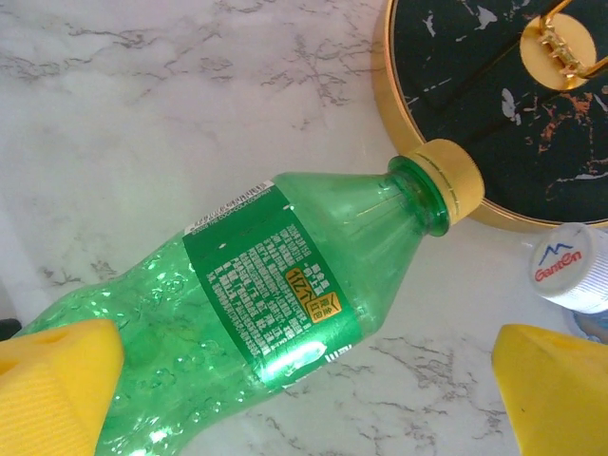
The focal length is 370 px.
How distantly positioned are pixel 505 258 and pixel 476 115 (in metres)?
0.067

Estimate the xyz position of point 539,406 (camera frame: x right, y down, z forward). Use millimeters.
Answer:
(51, 39, 79)

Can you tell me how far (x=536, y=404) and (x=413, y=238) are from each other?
0.175 ft

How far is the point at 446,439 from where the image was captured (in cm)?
15.9

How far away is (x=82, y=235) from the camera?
151mm

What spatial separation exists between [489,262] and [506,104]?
69 millimetres

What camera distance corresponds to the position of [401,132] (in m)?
0.157

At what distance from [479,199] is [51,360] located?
0.124m

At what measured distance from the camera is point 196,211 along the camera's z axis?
157 mm

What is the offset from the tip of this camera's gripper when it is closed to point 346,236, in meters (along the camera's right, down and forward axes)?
(0.011, -0.027, 0.007)

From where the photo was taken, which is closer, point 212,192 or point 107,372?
point 107,372

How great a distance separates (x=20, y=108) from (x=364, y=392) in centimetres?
18.7

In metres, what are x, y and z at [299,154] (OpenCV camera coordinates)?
(-0.001, -0.032, 0.164)

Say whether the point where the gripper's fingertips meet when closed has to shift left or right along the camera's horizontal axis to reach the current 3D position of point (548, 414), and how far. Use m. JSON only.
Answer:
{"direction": "right", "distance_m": 0.050}

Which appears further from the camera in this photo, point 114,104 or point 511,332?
point 114,104

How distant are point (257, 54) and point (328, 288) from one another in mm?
118

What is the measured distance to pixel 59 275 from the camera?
14.9 centimetres

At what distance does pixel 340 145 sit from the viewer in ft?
0.545

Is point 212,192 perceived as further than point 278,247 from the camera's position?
Yes

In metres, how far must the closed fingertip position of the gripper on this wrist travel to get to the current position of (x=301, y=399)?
0.073

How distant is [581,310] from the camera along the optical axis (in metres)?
0.137

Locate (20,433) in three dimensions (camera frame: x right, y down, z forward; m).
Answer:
(-0.049, 0.036, 0.064)

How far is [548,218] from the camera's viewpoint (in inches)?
5.99

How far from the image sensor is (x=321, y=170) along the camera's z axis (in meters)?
0.164

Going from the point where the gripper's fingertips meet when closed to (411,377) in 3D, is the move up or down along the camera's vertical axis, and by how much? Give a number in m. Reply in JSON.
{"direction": "down", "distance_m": 0.036}
